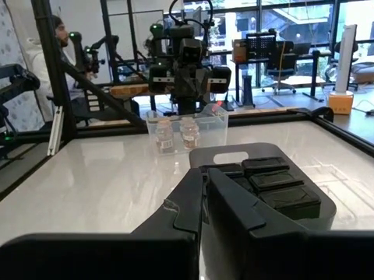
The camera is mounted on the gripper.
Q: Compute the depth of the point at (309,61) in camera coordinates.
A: The camera is 3.7 meters from the point at (309,61).
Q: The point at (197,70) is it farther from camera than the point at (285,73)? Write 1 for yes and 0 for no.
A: 0
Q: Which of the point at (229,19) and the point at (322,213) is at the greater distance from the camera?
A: The farther one is the point at (229,19).
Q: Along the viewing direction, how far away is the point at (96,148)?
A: It's roughly 0.7 meters from the lens.
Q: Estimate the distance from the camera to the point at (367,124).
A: Maybe 2.9 meters.
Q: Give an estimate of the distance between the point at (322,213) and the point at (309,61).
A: Close to 4.0 meters.
